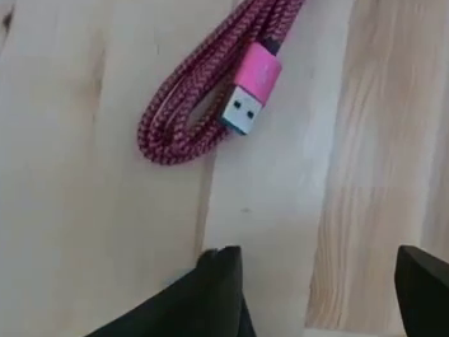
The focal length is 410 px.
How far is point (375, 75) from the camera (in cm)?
16.1
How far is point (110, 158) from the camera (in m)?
0.146
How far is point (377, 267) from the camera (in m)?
0.162
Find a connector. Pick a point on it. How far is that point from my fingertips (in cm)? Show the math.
Where the fingertips would meet: at (318, 261), depth ≈ 10.9 cm
Connector: at (260, 69), depth ≈ 13.5 cm
Ahead = object depth - fingertip depth = 13.5 - 10.9 = 2.6 cm
Right of the fingertips ≈ -1.7 cm
Down from the fingertips ≈ -5.9 cm
Straight-line distance = sqrt(ahead^2 + right^2 + down^2) = sqrt(2.6^2 + (-1.7)^2 + (-5.9)^2) = 6.7 cm
